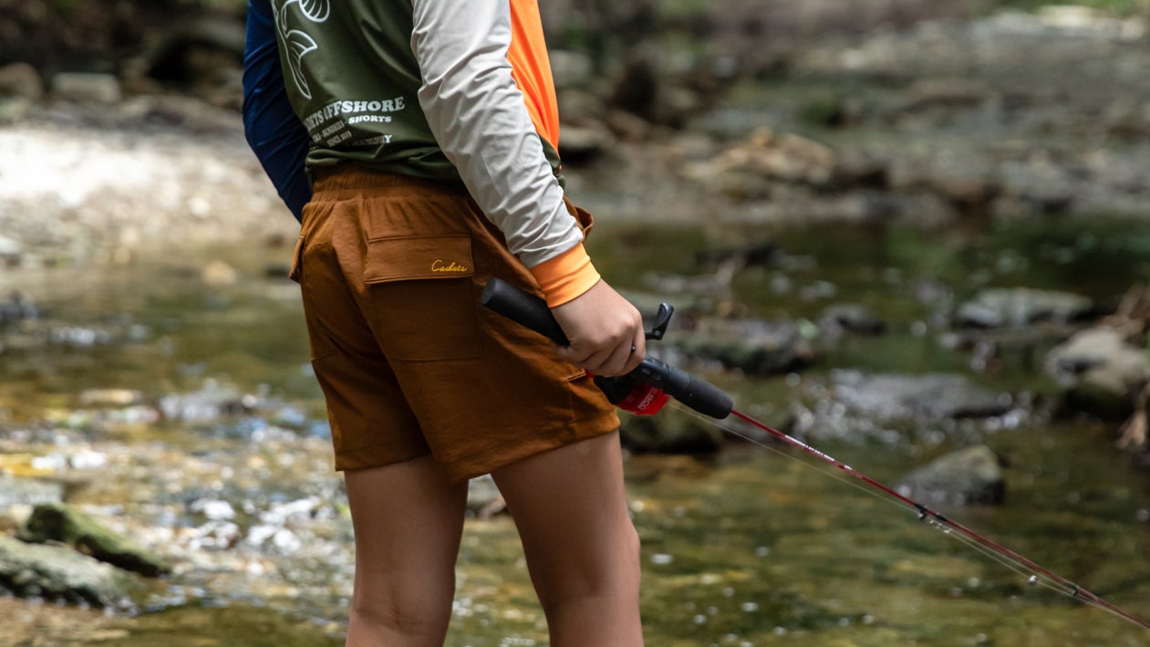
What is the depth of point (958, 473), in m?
5.398
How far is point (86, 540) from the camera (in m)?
4.488
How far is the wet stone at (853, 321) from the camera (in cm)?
814.8
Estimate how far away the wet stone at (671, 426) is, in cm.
602.7
